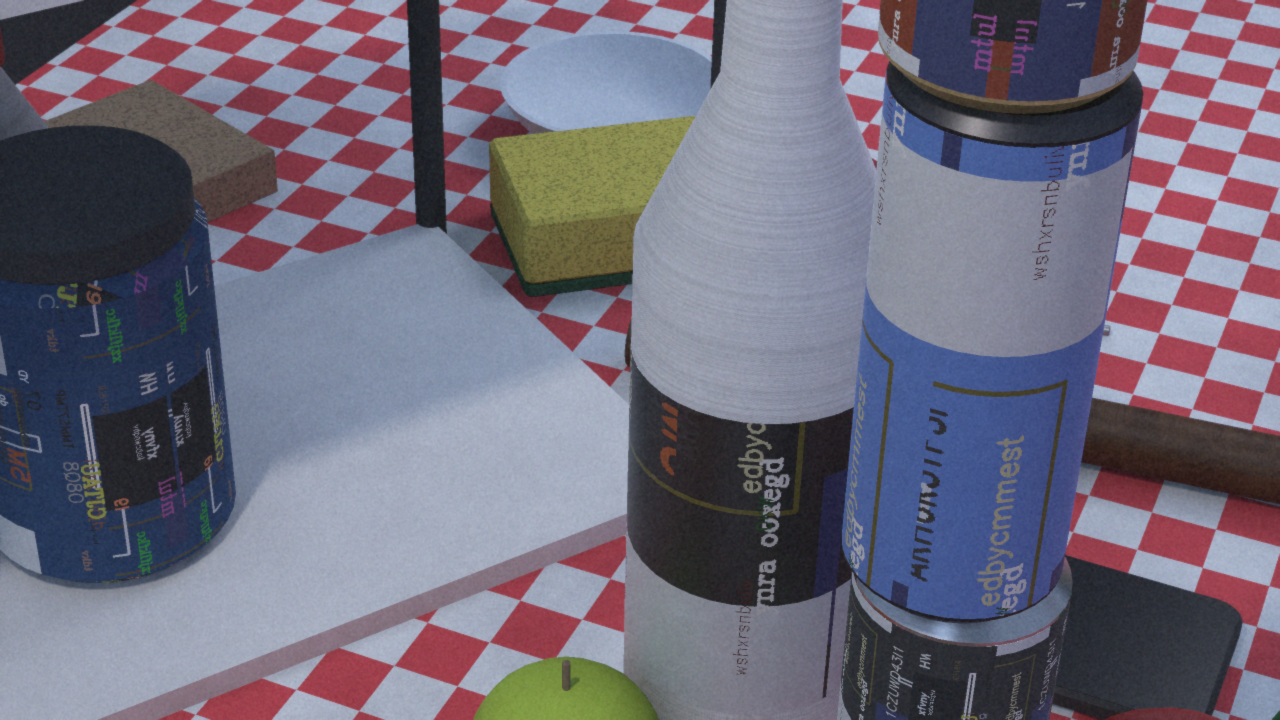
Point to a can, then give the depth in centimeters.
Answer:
(980, 345), 46.8 centimeters

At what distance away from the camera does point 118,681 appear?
724 millimetres

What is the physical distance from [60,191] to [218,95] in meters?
0.370

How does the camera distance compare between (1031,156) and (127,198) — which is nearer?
(1031,156)

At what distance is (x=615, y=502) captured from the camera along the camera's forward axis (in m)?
0.806

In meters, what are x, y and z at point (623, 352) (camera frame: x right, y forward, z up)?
(-0.007, 0.902, 0.003)

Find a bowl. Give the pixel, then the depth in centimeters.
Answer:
(605,81), 107.4 centimeters

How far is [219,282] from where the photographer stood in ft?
3.077

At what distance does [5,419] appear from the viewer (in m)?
0.722

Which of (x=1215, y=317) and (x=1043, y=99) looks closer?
(x=1043, y=99)

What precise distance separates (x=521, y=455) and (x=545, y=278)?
4.83 inches

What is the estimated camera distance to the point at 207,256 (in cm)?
73.0

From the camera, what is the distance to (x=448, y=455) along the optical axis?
2.713 feet

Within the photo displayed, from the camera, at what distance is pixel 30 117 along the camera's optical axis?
0.766 metres

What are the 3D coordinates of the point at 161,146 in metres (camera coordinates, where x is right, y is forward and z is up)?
(-0.159, 0.736, 0.071)

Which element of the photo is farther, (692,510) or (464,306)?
(464,306)

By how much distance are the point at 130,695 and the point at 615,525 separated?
0.600 ft

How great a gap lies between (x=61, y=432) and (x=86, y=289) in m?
0.054

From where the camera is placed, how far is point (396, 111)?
3.490ft
